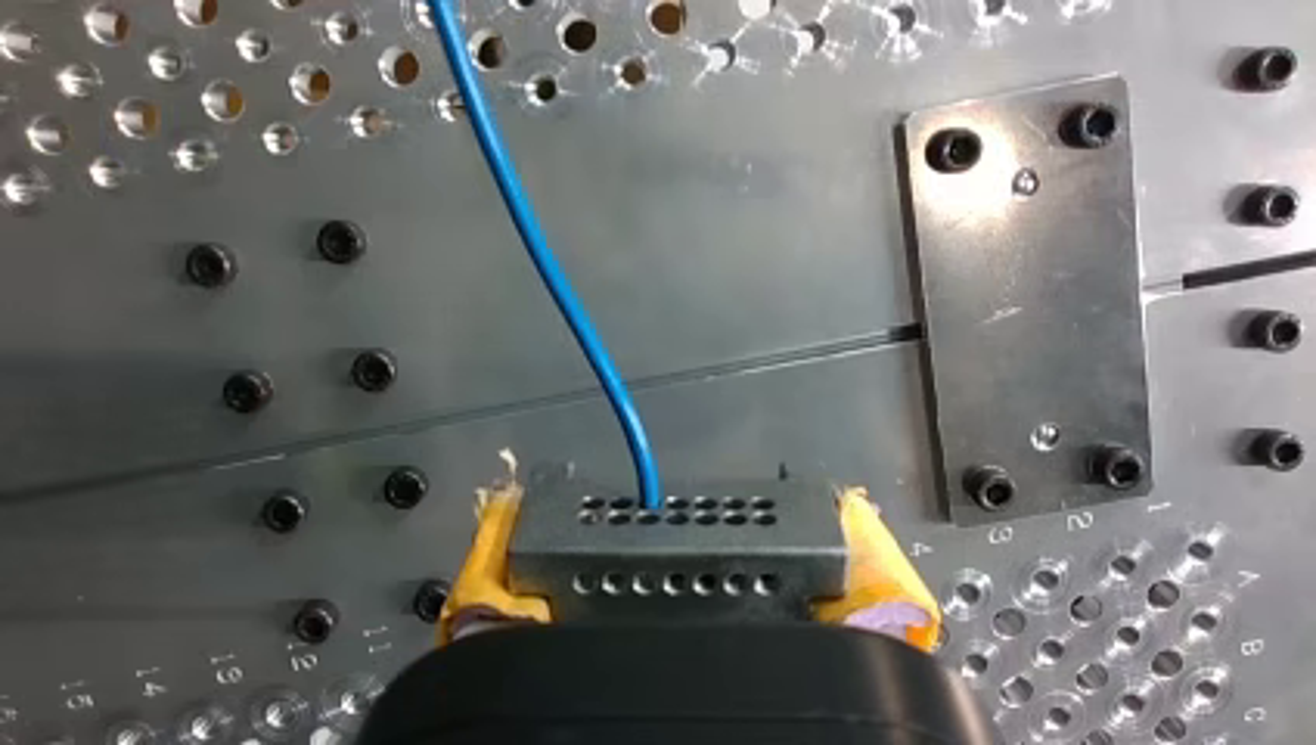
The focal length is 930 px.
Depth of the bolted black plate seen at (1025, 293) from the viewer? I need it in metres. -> 0.218 m.
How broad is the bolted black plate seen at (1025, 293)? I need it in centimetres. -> 5.1 cm.
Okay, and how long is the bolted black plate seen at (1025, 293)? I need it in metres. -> 0.099 m.
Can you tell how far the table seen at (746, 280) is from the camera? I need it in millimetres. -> 220 mm.
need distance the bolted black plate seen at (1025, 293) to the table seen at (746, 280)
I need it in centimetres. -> 6.5 cm.
